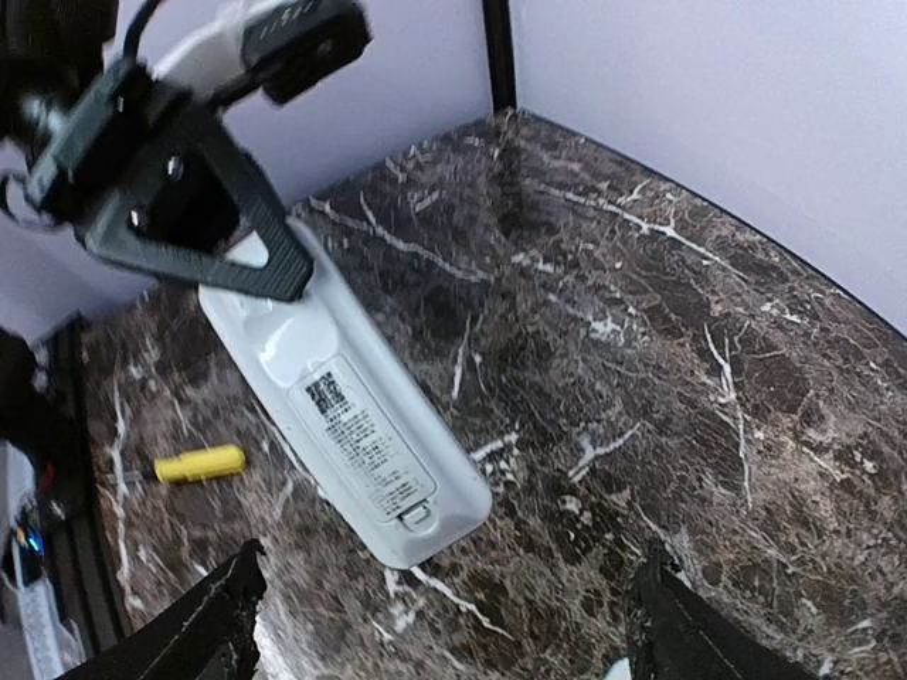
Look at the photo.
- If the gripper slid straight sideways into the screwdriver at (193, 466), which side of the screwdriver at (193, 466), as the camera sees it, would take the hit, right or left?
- right
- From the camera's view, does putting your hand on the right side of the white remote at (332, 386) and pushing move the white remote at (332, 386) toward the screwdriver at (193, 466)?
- yes
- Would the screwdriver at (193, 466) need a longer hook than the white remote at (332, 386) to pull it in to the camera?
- yes
